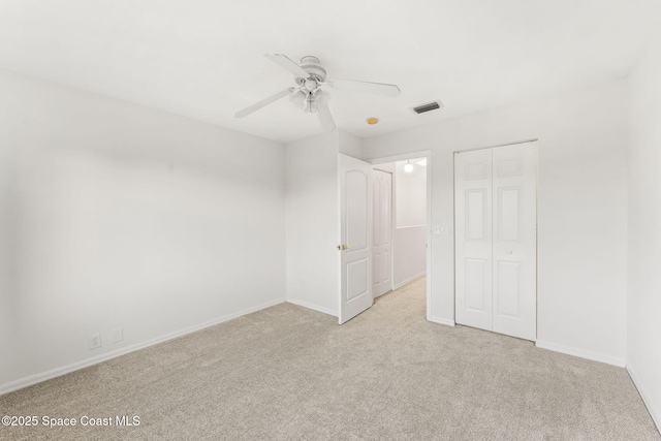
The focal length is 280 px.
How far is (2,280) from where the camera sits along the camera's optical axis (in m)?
2.12

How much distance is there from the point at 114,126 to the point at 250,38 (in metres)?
1.75

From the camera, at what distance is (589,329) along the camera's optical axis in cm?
253

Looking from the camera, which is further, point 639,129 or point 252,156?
point 252,156

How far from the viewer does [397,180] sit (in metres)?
5.11

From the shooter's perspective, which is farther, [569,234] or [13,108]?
[569,234]

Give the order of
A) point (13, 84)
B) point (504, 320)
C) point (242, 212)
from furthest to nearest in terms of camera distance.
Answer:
point (242, 212), point (504, 320), point (13, 84)

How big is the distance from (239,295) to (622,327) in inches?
153

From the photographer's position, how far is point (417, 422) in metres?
1.79

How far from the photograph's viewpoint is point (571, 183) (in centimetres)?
256

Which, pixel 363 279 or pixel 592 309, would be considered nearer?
pixel 592 309

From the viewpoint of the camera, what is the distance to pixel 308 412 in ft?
6.22

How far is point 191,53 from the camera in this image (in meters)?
1.99

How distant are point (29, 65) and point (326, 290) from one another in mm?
3517

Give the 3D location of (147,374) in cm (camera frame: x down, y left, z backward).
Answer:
(128, 153, -237)

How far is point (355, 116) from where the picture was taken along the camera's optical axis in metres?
3.20

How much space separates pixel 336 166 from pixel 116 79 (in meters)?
2.38

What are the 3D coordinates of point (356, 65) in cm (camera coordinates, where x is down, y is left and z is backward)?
(-115, -20, -212)

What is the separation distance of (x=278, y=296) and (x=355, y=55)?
3.34 meters

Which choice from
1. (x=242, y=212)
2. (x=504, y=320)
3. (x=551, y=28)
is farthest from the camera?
(x=242, y=212)

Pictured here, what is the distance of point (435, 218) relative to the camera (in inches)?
134

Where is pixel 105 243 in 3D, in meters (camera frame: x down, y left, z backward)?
(0.21, 2.06, -2.61)

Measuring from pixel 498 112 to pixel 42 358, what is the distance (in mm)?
4703
